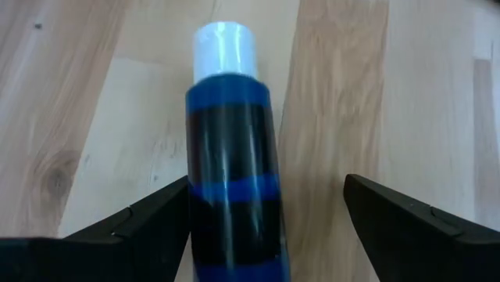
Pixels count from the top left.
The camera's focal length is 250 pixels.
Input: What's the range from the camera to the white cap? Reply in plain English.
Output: Close to 0.092m.
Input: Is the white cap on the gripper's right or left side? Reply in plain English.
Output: Confirmed: left.
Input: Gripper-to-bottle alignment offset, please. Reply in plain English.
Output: 0.013m left and 0.000m down to line up with the bottle.
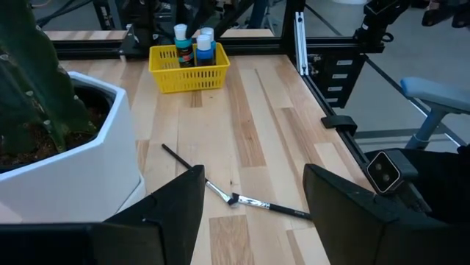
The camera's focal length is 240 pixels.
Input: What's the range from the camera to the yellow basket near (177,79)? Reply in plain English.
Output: Close to 0.460m.
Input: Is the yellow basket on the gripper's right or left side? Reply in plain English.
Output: Confirmed: left.
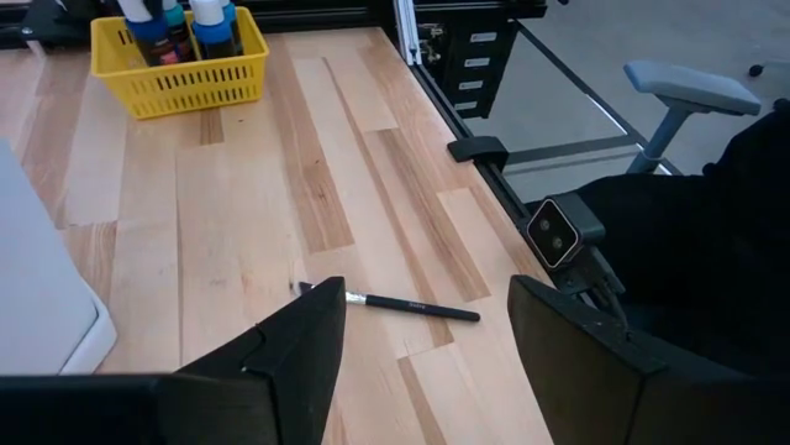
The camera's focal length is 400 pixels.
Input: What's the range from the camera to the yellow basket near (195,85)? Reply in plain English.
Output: Close to 0.389m.
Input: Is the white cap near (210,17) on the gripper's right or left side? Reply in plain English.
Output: Confirmed: left.
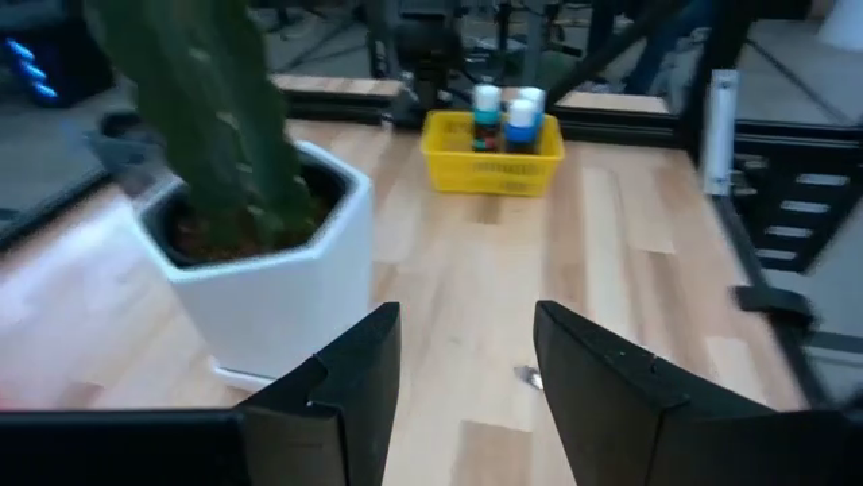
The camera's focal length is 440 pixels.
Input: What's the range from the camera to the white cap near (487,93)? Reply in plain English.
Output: Close to 0.494m.
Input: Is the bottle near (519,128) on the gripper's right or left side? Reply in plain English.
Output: Confirmed: right.
